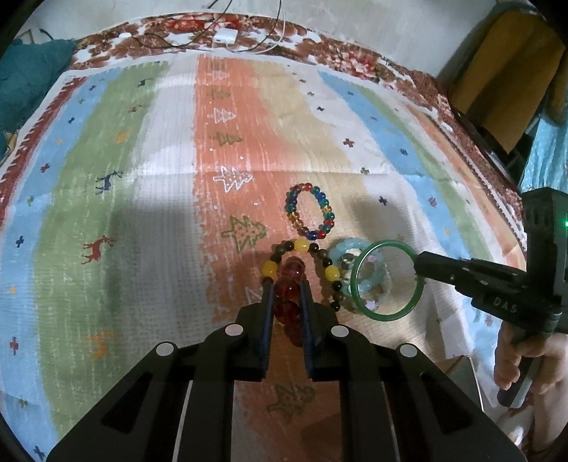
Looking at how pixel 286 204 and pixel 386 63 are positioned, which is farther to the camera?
pixel 386 63

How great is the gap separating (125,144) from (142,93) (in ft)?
0.489

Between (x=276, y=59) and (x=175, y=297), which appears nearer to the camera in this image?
(x=175, y=297)

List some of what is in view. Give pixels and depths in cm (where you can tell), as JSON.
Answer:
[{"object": "green bangle", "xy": [388, 280]}, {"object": "multicoloured bead bracelet", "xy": [311, 212]}, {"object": "striped cloth", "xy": [136, 212], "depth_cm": 17.9}]

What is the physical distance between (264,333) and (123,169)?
0.235 m

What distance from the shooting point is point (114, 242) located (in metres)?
0.158

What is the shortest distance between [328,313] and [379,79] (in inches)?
36.30

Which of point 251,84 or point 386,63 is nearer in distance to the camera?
point 251,84

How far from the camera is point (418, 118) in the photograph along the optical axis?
0.605 metres

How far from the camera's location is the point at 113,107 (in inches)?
9.56

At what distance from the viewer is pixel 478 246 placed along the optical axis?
1.074 feet

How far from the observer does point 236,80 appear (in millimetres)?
358

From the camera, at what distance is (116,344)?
11.9 cm

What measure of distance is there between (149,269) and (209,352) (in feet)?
0.421

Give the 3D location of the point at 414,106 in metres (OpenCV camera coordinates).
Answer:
(0.515, -0.499, 0.682)

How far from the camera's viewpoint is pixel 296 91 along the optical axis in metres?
0.395

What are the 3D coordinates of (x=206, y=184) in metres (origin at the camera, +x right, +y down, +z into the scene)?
(-0.080, -0.049, 0.219)

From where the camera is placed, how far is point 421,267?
0.552ft
